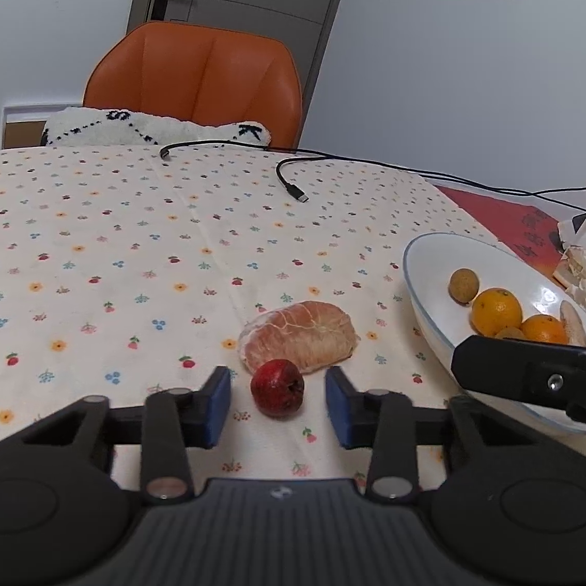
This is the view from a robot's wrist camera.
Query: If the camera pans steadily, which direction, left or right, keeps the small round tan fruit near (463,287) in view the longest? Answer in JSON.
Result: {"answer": "right"}
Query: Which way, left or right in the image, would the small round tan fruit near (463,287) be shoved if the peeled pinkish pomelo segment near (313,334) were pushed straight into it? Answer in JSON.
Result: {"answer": "right"}
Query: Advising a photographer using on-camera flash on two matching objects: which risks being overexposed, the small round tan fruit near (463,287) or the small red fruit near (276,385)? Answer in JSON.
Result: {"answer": "the small red fruit"}
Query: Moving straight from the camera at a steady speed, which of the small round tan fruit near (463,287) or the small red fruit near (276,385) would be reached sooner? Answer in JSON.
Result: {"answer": "the small red fruit"}
